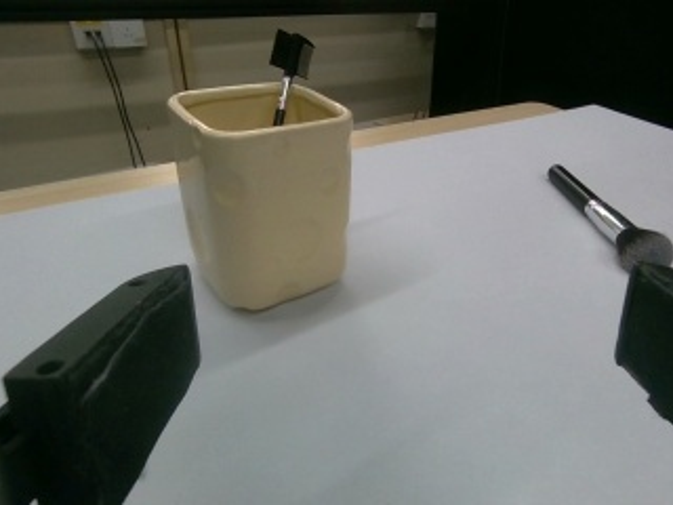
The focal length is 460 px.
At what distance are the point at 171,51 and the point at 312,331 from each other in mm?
1338

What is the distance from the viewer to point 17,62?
3.831ft

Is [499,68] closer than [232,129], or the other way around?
[232,129]

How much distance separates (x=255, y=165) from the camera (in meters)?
0.214

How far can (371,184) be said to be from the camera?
16.44 inches

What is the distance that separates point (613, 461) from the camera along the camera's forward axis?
0.633 ft

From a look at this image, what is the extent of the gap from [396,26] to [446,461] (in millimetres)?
1805

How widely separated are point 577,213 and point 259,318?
0.938 feet

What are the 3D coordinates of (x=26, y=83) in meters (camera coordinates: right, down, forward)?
(-0.785, -0.430, 1.196)

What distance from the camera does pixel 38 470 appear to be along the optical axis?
0.061 m

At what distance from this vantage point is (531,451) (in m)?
0.197

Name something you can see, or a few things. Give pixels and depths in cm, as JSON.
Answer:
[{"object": "cream square cup", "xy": [263, 194], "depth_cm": 22.4}, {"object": "black makeup brush", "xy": [606, 217], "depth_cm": 34.4}, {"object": "small black-headed brush", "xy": [289, 66], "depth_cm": 27.7}]

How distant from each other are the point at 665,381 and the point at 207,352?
212 millimetres

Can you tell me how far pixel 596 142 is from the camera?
0.529 meters

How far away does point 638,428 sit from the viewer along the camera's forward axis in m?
0.208

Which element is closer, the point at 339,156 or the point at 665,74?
the point at 339,156

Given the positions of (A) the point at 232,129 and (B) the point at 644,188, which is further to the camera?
(B) the point at 644,188

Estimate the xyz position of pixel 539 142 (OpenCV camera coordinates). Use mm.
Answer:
(240, -130, 524)
